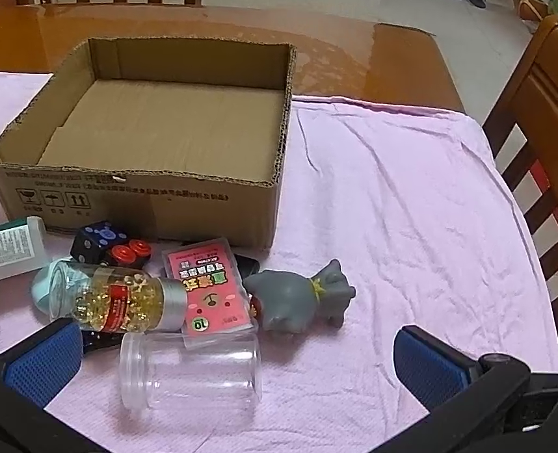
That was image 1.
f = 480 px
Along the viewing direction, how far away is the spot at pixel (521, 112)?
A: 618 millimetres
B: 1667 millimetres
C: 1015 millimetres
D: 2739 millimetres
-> A: 618 millimetres
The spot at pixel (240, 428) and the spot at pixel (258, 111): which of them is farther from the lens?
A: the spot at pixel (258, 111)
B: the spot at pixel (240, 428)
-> A: the spot at pixel (258, 111)
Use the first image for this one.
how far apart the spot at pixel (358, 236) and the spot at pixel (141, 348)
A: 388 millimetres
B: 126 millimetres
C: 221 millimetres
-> C: 221 millimetres
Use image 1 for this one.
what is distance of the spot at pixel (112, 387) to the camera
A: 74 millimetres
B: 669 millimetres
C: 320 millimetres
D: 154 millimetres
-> C: 320 millimetres
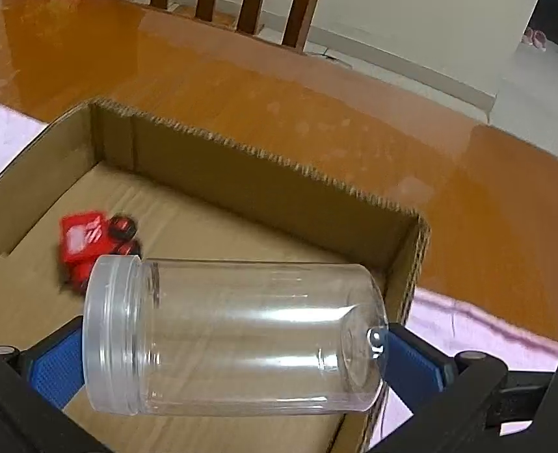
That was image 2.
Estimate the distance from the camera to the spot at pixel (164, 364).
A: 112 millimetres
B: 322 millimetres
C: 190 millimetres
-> A: 112 millimetres
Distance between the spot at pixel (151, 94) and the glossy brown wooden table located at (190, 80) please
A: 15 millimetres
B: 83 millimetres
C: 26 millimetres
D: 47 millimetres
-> D: 47 millimetres
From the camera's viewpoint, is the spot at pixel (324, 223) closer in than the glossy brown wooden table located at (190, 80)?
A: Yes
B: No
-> A: Yes
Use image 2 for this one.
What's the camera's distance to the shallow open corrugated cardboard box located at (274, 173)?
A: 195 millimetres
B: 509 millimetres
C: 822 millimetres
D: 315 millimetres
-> D: 315 millimetres
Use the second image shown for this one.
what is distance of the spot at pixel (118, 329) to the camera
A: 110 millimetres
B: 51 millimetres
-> A: 110 millimetres
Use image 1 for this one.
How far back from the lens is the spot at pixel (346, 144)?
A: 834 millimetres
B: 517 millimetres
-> B: 517 millimetres
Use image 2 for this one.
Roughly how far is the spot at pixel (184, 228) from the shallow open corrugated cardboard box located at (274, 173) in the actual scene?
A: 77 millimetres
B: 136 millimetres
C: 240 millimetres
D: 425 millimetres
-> A: 77 millimetres
